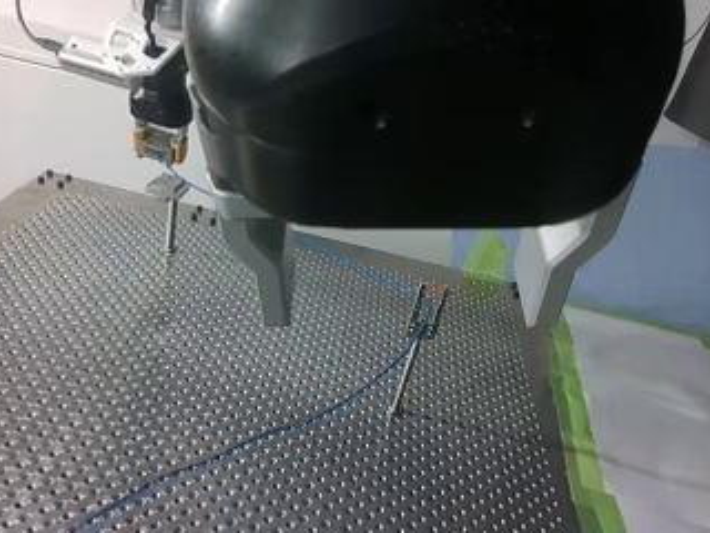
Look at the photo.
| closest between point <36, 61> and point <282, 471> | point <282, 471> |
| direct distance point <36, 61>–point <282, 471> | 120.9 centimetres |
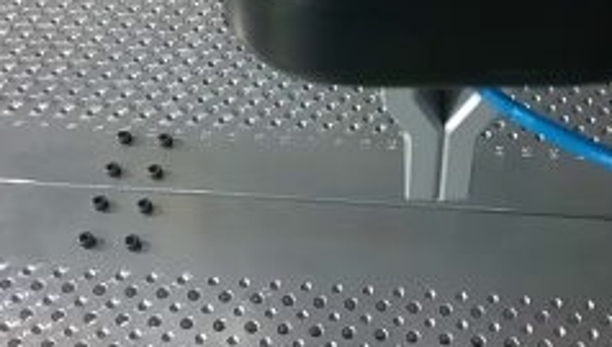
| direct distance point <428, 240>–point <484, 158> | 8.5 centimetres |
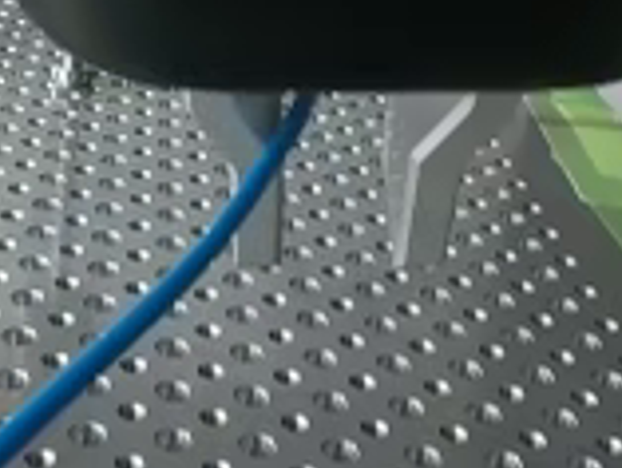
| direct distance point <322, 343>–point <560, 97> | 26.7 centimetres |
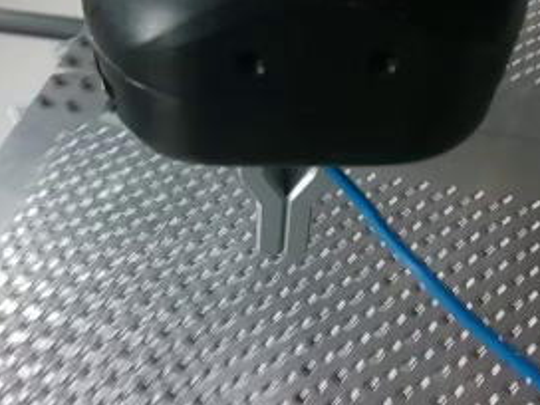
| direct distance point <491, 189>–point <519, 104> | 9.9 centimetres |
